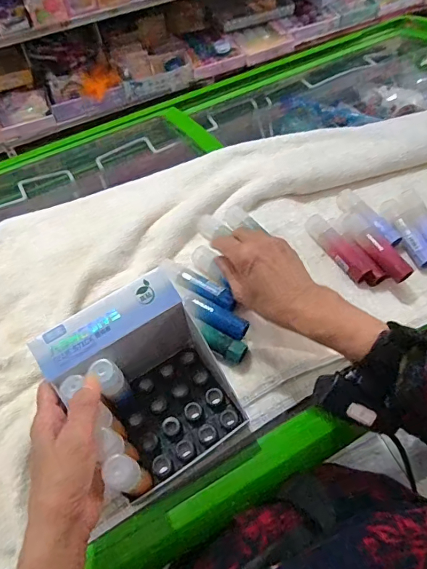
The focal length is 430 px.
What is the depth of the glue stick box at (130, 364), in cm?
37.7
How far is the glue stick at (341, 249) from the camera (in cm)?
50.4
